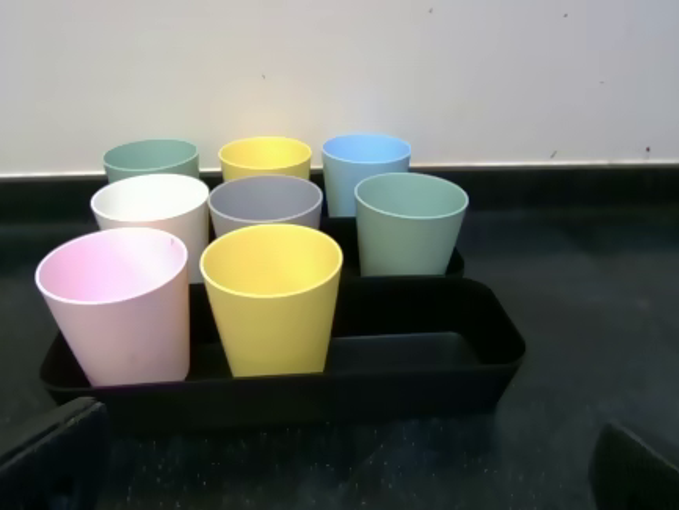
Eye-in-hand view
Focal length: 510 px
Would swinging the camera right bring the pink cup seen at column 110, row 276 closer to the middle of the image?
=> no
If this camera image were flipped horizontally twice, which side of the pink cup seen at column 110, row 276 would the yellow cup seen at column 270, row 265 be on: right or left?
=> right
